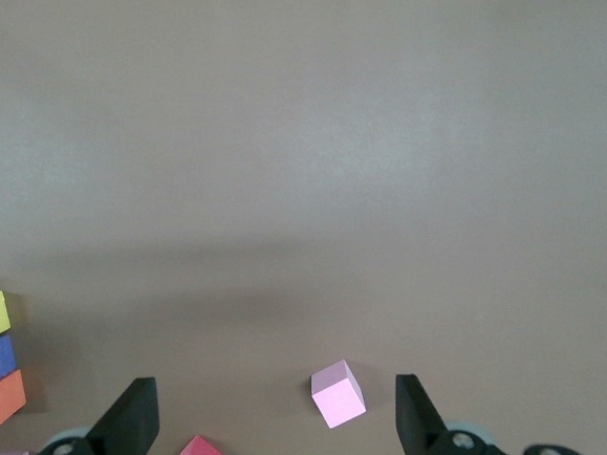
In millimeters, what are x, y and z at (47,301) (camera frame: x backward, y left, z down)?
(-636, 404, 117)

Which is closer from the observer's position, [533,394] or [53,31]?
[53,31]

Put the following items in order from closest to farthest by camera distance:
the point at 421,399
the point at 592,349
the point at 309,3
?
the point at 421,399 → the point at 309,3 → the point at 592,349

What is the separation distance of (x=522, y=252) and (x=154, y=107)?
1.972 ft

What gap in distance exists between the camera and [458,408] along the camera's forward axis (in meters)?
0.65

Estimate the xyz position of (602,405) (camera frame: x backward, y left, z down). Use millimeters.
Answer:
(-645, -483, 288)

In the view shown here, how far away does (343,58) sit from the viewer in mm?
596

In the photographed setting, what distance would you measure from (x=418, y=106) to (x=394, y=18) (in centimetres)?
13.1

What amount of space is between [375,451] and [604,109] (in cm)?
63.7

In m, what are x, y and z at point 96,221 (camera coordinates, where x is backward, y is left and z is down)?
(-0.623, 0.318, -0.009)

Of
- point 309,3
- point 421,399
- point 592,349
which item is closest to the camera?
point 421,399

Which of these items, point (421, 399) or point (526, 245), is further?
point (526, 245)

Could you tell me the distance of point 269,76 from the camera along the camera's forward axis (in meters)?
0.60

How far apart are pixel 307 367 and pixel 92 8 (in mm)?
629

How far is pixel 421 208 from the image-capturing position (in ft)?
2.02

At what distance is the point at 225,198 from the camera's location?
0.62m

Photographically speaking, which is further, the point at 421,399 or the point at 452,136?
the point at 452,136

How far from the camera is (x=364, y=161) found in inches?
24.03

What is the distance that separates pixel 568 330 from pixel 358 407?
0.36 m

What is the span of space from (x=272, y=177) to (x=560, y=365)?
0.55 metres

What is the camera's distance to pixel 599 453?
653mm

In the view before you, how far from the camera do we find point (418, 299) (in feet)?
2.07

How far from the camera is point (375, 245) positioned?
622 millimetres
